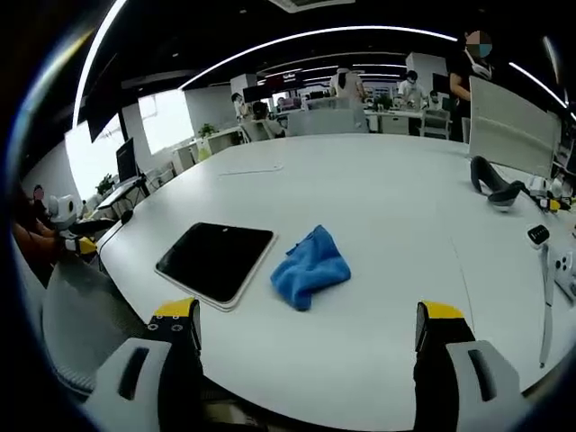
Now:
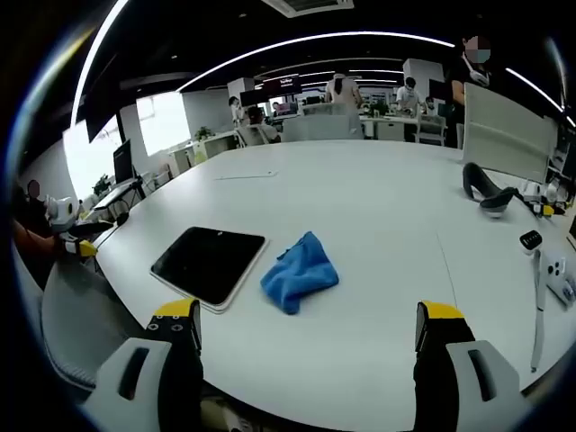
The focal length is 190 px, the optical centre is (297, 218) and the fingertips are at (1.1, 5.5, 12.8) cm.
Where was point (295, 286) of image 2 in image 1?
[307, 281]
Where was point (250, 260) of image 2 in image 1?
[258, 256]
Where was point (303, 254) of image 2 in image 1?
[313, 249]
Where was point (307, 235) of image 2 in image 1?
[317, 229]
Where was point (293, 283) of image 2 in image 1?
[305, 279]
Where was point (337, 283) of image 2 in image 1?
[350, 277]
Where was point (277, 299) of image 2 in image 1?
[288, 295]
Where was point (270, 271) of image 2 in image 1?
[280, 266]
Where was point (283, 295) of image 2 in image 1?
[295, 291]
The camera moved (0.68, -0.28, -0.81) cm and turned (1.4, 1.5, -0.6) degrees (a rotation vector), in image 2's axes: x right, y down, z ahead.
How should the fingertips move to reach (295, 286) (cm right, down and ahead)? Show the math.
In image 1: (307, 281)
Lens distortion: small
With the camera's turn undone = (307, 281) rotated by (-1.4, -1.5, 0.6) degrees = (301, 286)
Shift in x = 301 − 295 = 6 px, too small to triangulate
Depth by eye ≈ 21.9 cm
Right of the camera ≈ -0.2 cm
Down from the camera ≈ 8.2 cm
Offset = (right, down, depth) − fingertips = (-0.2, 8.2, 21.9) − (1.1, 5.5, 12.8) = (-1.3, 2.7, 9.1) cm
Would the fingertips close on that exact spot? no
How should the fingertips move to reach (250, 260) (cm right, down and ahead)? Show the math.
In image 1: (258, 256)
Lens distortion: small
With the camera's turn undone = (258, 256) rotated by (-1.4, -1.5, 0.6) degrees = (252, 261)
Shift in x = 252 − 250 = 2 px, too small to triangulate
Depth by eye ≈ 29.3 cm
Right of the camera ≈ -7.5 cm
Down from the camera ≈ 6.7 cm
Offset = (right, down, depth) − fingertips = (-7.5, 6.7, 29.3) − (1.1, 5.5, 12.8) = (-8.6, 1.2, 16.5) cm
Would the fingertips close on that exact spot? no
